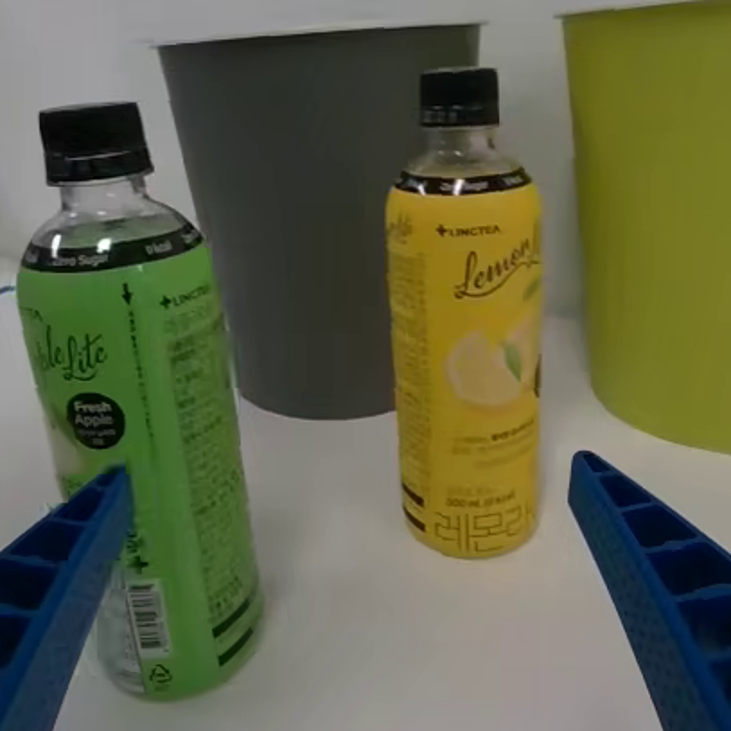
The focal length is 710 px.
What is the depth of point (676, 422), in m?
0.38
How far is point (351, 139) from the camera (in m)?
0.37
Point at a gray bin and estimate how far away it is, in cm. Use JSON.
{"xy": [324, 211], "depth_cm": 38.1}
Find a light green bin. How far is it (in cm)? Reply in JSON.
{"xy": [686, 211], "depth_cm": 33.5}
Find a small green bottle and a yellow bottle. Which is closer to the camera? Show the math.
Small green bottle: at (140, 417), depth ≈ 21.3 cm
Yellow bottle: at (462, 345), depth ≈ 27.4 cm
Compare the depths: 21.3 < 27.4
Closer to the camera: small green bottle
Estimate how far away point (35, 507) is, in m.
0.37
